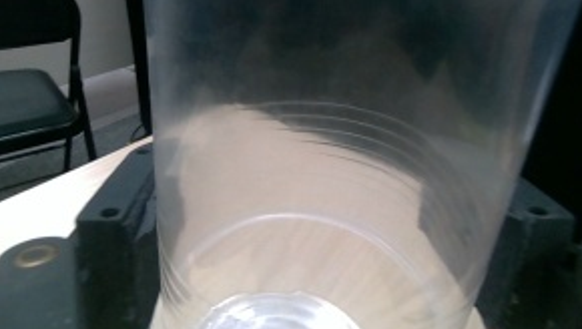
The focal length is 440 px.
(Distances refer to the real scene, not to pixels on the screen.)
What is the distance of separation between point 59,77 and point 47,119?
1.661 ft

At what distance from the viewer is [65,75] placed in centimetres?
141.3

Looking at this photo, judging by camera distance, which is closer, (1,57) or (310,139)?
(310,139)

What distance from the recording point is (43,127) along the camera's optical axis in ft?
3.195

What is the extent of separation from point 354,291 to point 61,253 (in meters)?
0.046

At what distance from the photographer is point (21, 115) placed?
96.7cm

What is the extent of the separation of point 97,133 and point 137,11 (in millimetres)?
565

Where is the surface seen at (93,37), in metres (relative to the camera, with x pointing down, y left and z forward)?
(-0.482, 0.749, 1.565)

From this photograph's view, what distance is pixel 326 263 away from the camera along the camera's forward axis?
0.068 metres

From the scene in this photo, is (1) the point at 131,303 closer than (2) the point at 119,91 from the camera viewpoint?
Yes

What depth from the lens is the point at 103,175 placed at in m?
0.456

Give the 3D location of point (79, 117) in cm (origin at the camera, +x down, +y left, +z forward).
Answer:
(-11.6, 52.3, 103.1)

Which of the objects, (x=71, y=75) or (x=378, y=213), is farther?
(x=71, y=75)

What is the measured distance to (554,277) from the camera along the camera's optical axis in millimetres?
75

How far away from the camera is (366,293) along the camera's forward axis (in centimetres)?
7.0

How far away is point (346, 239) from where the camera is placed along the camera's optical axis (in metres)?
0.066

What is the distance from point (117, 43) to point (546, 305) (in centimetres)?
180.9
